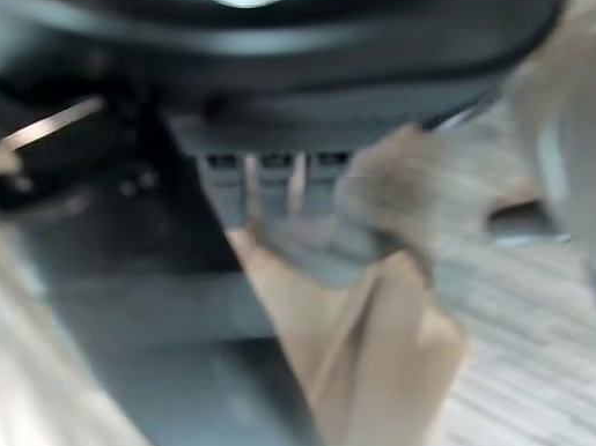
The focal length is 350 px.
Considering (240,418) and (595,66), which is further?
(595,66)

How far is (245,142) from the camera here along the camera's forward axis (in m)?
0.083

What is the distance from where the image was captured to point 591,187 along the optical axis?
0.179 metres

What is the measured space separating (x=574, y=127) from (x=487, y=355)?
61.6 centimetres

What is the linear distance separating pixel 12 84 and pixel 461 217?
0.678 m

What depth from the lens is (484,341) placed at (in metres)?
0.679

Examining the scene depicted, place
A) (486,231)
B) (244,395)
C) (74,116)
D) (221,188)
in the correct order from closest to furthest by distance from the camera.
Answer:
(74,116), (244,395), (221,188), (486,231)

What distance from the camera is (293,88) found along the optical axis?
0.210 feet

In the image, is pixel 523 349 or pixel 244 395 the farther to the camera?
pixel 523 349

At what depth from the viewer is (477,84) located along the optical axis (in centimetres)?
6.5

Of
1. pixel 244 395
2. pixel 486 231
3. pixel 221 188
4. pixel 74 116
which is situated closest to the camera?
pixel 74 116

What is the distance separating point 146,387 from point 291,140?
0.064 meters

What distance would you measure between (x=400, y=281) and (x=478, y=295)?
0.505 ft

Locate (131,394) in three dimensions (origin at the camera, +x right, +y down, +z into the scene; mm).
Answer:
(-36, 37, 74)

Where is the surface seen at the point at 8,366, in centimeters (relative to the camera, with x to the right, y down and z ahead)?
(-32.6, 16.2, 37.0)

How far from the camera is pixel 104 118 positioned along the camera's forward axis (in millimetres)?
62

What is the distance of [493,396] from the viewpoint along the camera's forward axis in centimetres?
69.1

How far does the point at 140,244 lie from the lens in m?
0.066

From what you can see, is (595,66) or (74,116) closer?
(74,116)

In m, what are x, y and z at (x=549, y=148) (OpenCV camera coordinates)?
(0.142, -0.042, 0.209)

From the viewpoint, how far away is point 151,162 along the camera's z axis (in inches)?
2.61
